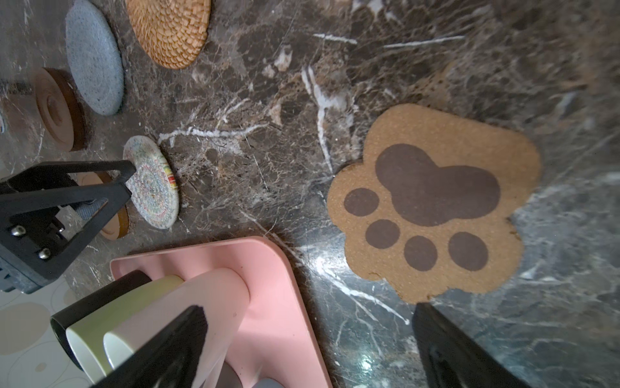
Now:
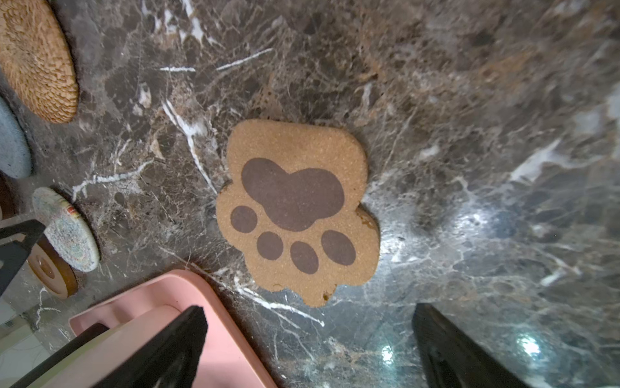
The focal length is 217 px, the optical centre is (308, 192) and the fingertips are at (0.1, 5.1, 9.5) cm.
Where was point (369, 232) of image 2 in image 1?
[514, 243]
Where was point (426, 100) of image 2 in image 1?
out of view
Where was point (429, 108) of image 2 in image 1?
out of view
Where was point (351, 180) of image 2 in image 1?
[515, 187]
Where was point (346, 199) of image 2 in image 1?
[501, 204]
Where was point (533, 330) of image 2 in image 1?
out of view
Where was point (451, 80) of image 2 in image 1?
out of view
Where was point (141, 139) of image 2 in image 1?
[261, 101]
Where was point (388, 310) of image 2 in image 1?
[494, 324]
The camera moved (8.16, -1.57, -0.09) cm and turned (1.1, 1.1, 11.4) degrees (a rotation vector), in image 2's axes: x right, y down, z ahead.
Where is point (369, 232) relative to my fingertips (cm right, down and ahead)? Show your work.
Match in image 1: (514, 243)
Lens distortion: small
Corrected for the turn = (514, 243) rotated by (-1.1, -1.1, -11.4) degrees = (513, 206)
Shift in x = 513 - 369 = 144 px
Pixels from centre = 513 - 308 = 205 px
Depth = (focal length × move right - pixels from centre × move ahead) / shift = (217 × 8.16 - 205 × (-0.09)) / 144 = (1770.72 - (-18.45)) / 144 = 1789.17 / 144 = 12.4 cm
Right of the camera ≈ 3.4 cm
Down from the camera ≈ 2.1 cm
From the fingertips = (right, down, depth) - fingertips = (3.4, 2.1, 12.4) - (0.1, 5.1, 9.5) = (3.3, -3.0, 2.9) cm
Between the fingers? no
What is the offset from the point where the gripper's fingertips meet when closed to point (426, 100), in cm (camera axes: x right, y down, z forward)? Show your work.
Match in image 1: out of view, so can't triangulate
Depth by eye ≈ 10.0 cm
Right of the camera ≈ 5.4 cm
Down from the camera ≈ -3.9 cm
From the fingertips = (right, down, depth) - fingertips = (5.4, -3.9, 10.0) - (0.1, 5.1, 9.5) = (5.3, -9.0, 0.5) cm
Between the fingers? no
